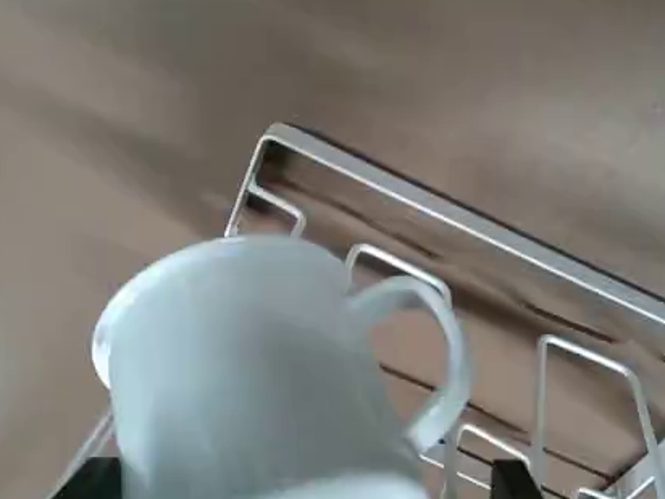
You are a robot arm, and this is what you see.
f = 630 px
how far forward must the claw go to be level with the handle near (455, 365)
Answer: roughly 1.8cm
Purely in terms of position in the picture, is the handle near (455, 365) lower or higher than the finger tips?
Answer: higher
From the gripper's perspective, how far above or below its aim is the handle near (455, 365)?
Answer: up by 2.1cm
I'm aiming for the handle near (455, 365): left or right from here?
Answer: right
